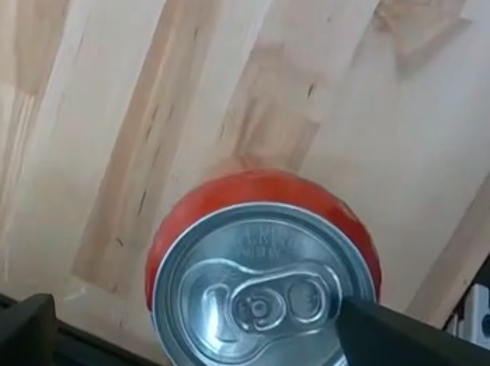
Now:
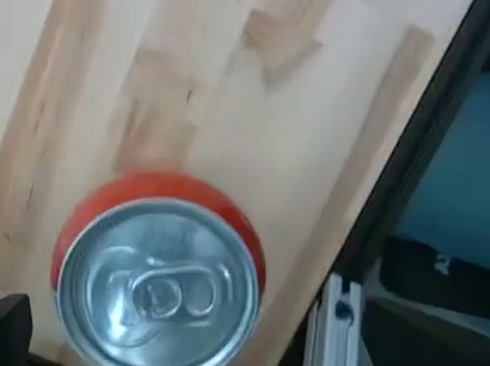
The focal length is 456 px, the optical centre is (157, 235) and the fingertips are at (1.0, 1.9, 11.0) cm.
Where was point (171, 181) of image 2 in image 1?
[276, 183]
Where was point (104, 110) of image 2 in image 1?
[218, 111]
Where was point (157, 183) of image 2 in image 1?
[259, 185]
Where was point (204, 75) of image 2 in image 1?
[327, 67]
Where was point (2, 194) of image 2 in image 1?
[114, 200]
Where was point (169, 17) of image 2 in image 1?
[288, 8]
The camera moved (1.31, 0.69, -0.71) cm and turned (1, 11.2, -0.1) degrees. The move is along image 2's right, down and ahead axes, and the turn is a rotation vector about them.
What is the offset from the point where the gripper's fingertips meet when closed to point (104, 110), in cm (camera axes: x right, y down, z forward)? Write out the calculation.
Match in image 1: (218, 111)
Lens distortion: small
Without the rotation = (218, 111) rotated by (-1, -11.2, 0.1) degrees = (129, 120)
Shift in x = 129 - 104 = 25 px
Pixels from centre = 129 - 157 = -28 px
Depth = (focal length * move right - pixels from centre * move ahead) / shift = (456 * 1.31 - (-28) * (-0.71)) / 25 = (597.36 - 19.88) / 25 = 577.48 / 25 = 23.1 cm
Right of the camera = (x - centre x) * depth / focal length = (104 - 157) * 23.1 / 456 = -2.7 cm
Down from the camera = (y - centre y) * depth / focal length = (110 - 235) * 23.1 / 456 = -6.3 cm
From the fingertips = (right, down, depth) - fingertips = (-2.7, -6.3, 23.1) - (1.0, 1.9, 11.0) = (-3.7, -8.2, 12.1) cm
Between the fingers? no
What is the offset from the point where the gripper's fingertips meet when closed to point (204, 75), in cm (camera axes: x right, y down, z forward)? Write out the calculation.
Match in image 1: (327, 67)
Lens distortion: small
Without the rotation = (327, 67) rotated by (-1, -11.2, 0.1) degrees = (231, 84)
Shift in x = 231 - 204 = 27 px
Pixels from centre = 231 - 157 = 74 px
Depth = (focal length * move right - pixels from centre * move ahead) / shift = (456 * 1.31 - 74 * (-0.71)) / 27 = (597.36 - (-52.54)) / 27 = 649.9 / 27 = 24.1 cm
Right of the camera = (x - centre x) * depth / focal length = (204 - 157) * 24.1 / 456 = 2.5 cm
Down from the camera = (y - centre y) * depth / focal length = (75 - 235) * 24.1 / 456 = -8.5 cm
From the fingertips = (right, down, depth) - fingertips = (2.5, -8.5, 24.1) - (1.0, 1.9, 11.0) = (1.5, -10.4, 13.1) cm
Between the fingers? no
